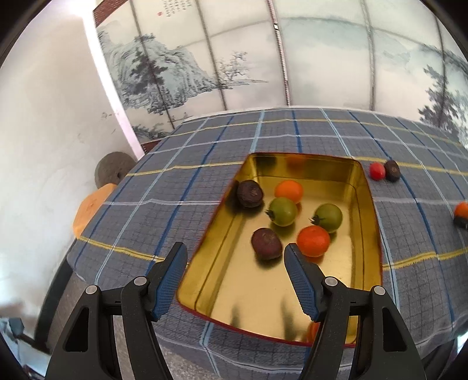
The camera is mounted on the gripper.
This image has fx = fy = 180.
Q: Lowering the maximum range of a depth filter until one of the round grey stone disc or the small red fruit seen at (376,169) is dropped, which goes first?
A: the round grey stone disc
Q: If the photo is trimmed a little at a time from the top, which of the dark brown fruit seen at (267,245) or the round grey stone disc gets cut off first?
A: the round grey stone disc
Q: If the photo were cut along a vertical line running between the round grey stone disc and the small red fruit seen at (376,169), which piece would hold the small red fruit seen at (376,169), the left or right one?
A: right
Q: Would moving the dark brown fruit seen at (267,245) leftward in the camera view bring it horizontally closer to the small red fruit seen at (376,169)?
A: no
Q: To narrow the gap between the round grey stone disc and the dark brown fruit seen at (267,245) by nudging only the dark brown fruit seen at (267,245), which side of the dark brown fruit seen at (267,245) do you touch, right or left, in the camera's view?
A: right
